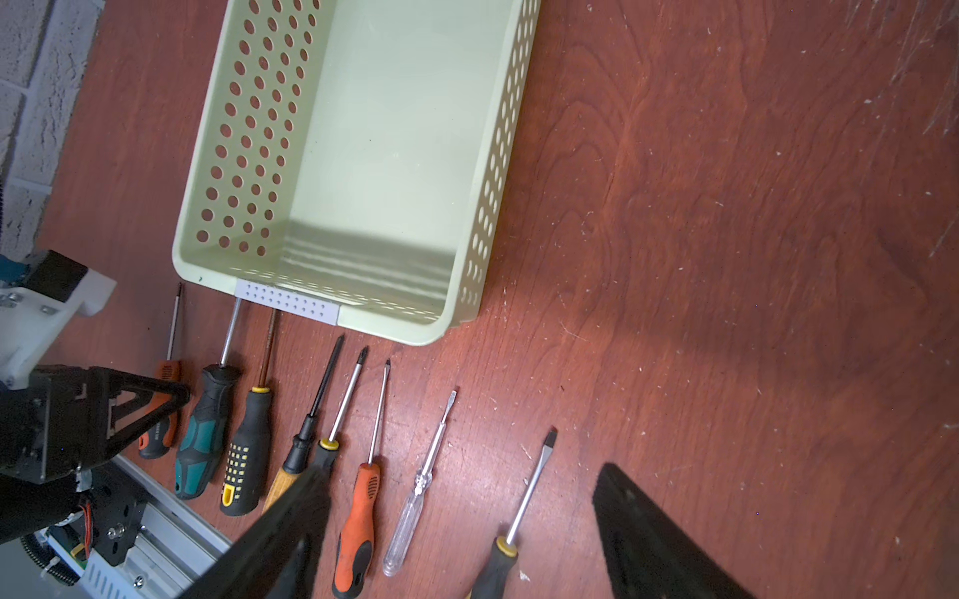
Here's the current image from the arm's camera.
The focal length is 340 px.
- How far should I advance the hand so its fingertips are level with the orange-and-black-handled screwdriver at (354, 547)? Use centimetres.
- 7.7 cm
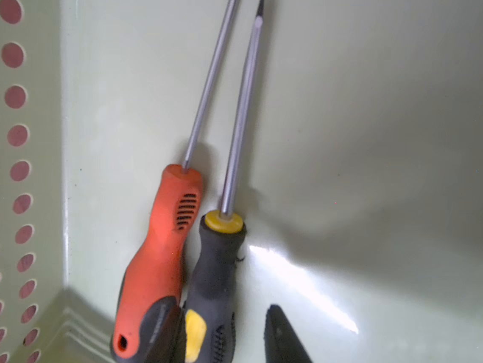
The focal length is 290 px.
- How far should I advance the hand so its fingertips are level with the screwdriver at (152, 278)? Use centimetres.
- 2.2 cm
